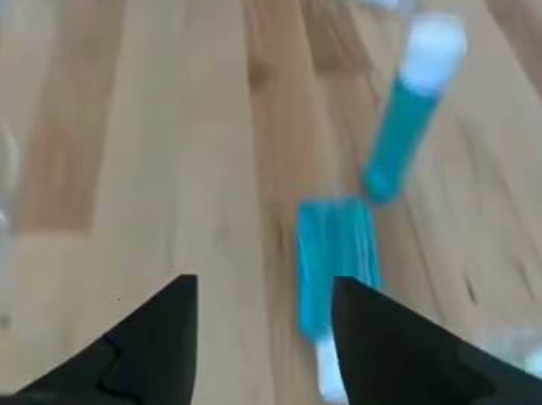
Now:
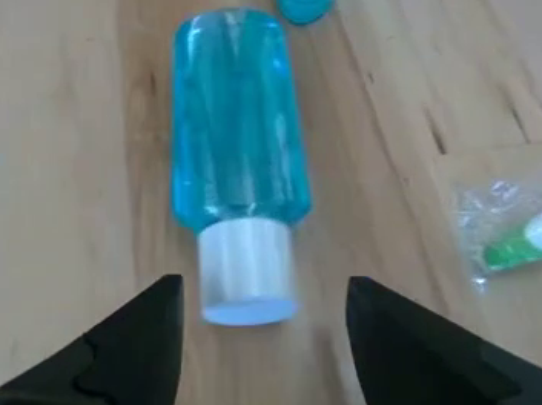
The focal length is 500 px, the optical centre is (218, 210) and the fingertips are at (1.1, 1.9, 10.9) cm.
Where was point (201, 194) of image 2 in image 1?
[319, 314]
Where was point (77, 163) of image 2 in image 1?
[232, 285]
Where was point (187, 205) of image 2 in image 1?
[310, 320]
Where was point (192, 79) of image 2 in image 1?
[314, 242]
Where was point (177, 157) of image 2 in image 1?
[302, 287]
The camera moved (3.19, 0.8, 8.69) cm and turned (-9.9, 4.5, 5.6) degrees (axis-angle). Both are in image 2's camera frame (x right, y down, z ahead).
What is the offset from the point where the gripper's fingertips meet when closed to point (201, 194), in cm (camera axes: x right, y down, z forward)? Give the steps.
Same point in image 1: (319, 314)
Lens distortion: small
Without the rotation = (319, 314) rotated by (9.9, -4.5, -5.6) degrees = (282, 217)
Disparity in x = 282 - 201 = 81 px
Pixels from centre = 282 - 218 = 64 px
Depth = (focal length * move right - pixels from centre * move ahead) / disparity = (500 * 3.19 - 64 * 8.69) / 81 = (1595 - 556.16) / 81 = 1038.84 / 81 = 12.8 cm
Right of the camera = (x - centre x) * depth / focal length = (201 - 218) * 12.8 / 500 = -0.4 cm
Down from the camera = (y - centre y) * depth / focal length = (194 - 210) * 12.8 / 500 = -0.4 cm
Offset = (right, down, depth) - fingertips = (-0.4, -0.4, 12.8) - (1.1, 1.9, 10.9) = (-1.5, -2.3, 1.9) cm
Between the fingers? no
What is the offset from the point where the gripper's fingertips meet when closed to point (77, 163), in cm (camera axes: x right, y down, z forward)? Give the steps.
Same point in image 1: (232, 285)
Lens distortion: small
Without the rotation = (232, 285) rotated by (9.9, -4.5, -5.6) degrees = (196, 198)
Disparity in x = 196 - 77 = 119 px
Pixels from centre = 196 - 218 = -22 px
Depth = (focal length * move right - pixels from centre * move ahead) / disparity = (500 * 3.19 - (-22) * 8.69) / 119 = (1595 - (-191.18)) / 119 = 1786.18 / 119 = 15.0 cm
Right of the camera = (x - centre x) * depth / focal length = (77 - 218) * 15.0 / 500 = -4.2 cm
Down from the camera = (y - centre y) * depth / focal length = (163 - 210) * 15.0 / 500 = -1.4 cm
Offset = (right, down, depth) - fingertips = (-4.2, -1.4, 15.0) - (1.1, 1.9, 10.9) = (-5.3, -3.3, 4.1) cm
Between the fingers? no
